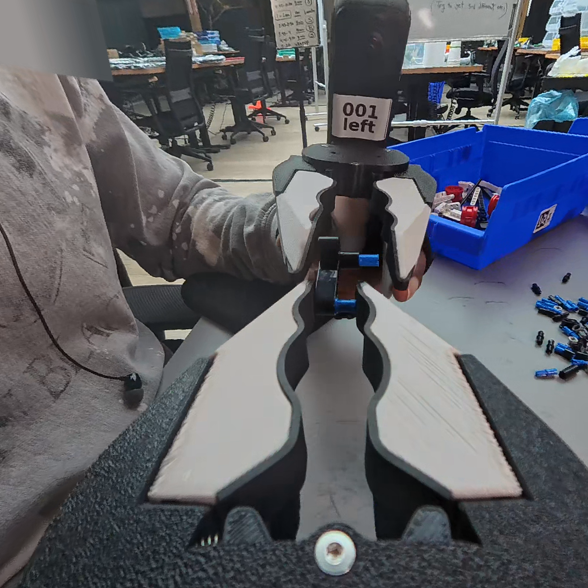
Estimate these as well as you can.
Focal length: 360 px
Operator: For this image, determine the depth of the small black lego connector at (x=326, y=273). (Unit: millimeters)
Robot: 141 millimeters
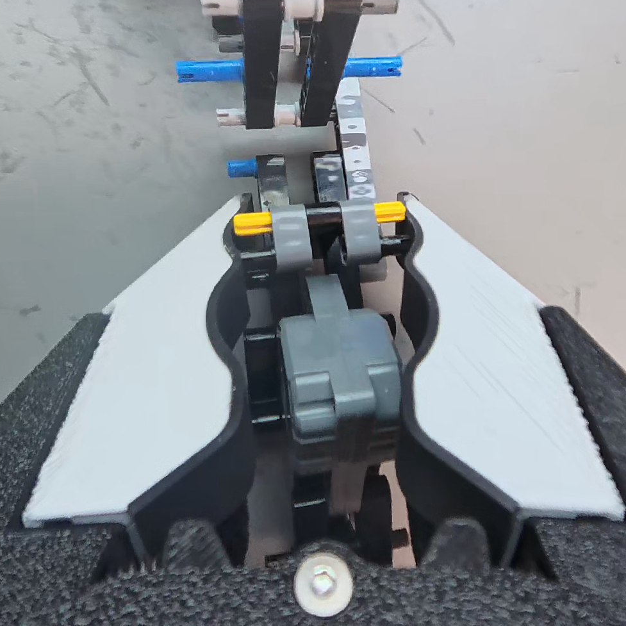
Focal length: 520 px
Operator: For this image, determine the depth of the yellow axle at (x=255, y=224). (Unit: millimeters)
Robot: 114 millimeters
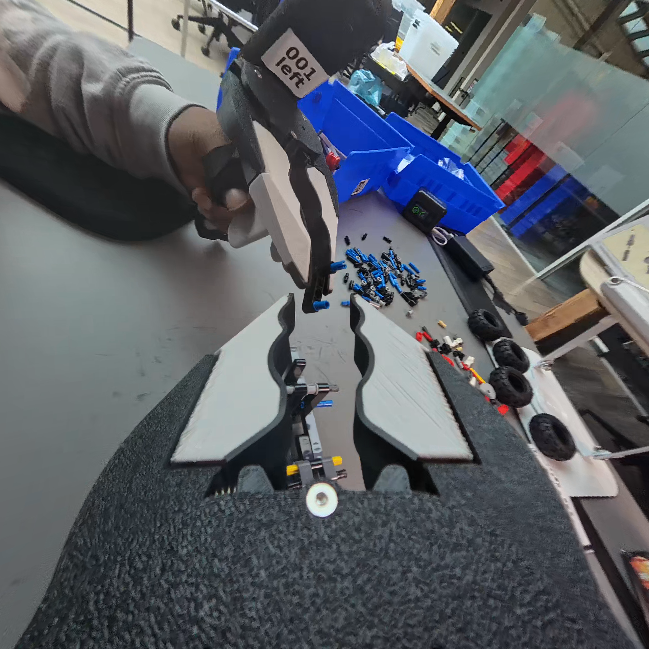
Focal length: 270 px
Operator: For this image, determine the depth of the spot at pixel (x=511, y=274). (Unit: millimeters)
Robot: 3064 millimeters
